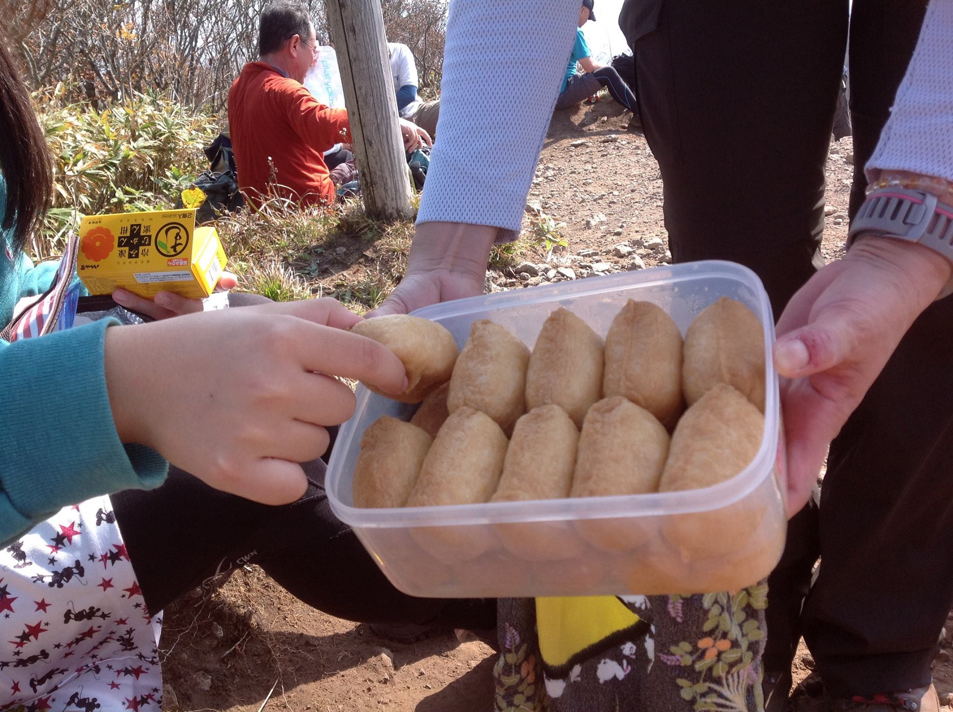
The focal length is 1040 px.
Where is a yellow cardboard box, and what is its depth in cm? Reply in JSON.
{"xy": [149, 254], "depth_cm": 78.4}
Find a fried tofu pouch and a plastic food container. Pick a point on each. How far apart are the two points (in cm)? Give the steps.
Fried tofu pouch: pixel (709, 465), depth ≈ 49.8 cm
Plastic food container: pixel (600, 520), depth ≈ 49.3 cm
Difference in the image plane ≈ 5.9 cm
Depth difference = 49.8 − 49.3 = 0.5 cm
Straight-line distance = √(difference in the image plane² + depth difference²) = √(5.9² + 0.5²) = 5.9 cm
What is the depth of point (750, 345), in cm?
55.7
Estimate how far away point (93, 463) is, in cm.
53.4
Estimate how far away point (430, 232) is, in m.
0.74
